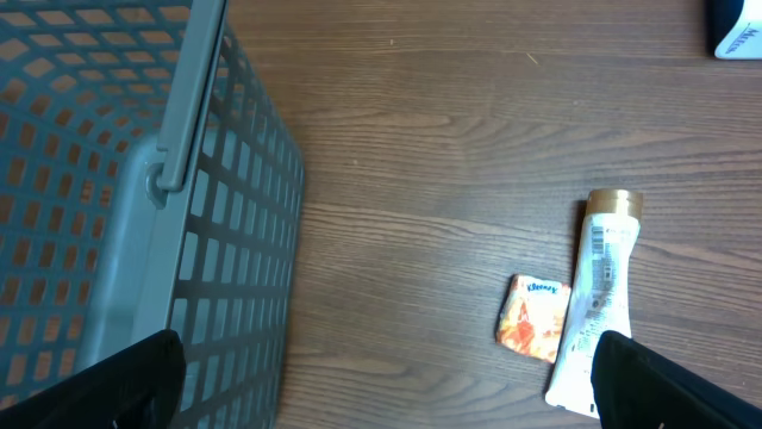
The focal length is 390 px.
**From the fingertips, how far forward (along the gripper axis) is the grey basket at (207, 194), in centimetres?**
14.8cm.

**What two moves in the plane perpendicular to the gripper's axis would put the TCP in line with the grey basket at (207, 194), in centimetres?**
Left: 10.7cm; down: 2.1cm.

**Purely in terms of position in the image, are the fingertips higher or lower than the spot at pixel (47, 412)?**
Higher.

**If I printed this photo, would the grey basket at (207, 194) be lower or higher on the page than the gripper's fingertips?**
Higher.

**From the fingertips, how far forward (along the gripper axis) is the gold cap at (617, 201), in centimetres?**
25.7cm.

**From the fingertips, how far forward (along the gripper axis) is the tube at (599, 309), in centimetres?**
20.9cm.

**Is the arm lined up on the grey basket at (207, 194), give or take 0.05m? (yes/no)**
No.

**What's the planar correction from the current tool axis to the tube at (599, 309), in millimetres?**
Right: 199mm; down: 160mm.

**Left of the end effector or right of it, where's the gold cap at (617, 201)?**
Right.

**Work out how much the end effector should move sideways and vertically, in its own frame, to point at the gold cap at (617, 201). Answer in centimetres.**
Right: 21.8cm; down: 7.4cm.

